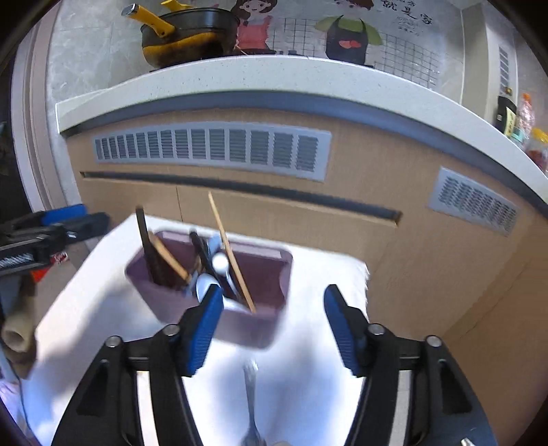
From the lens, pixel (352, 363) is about 2.7 inches away.
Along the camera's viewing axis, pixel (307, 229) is 15.2 inches out.
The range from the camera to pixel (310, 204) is 14.3 inches.
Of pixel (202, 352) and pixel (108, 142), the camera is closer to pixel (202, 352).
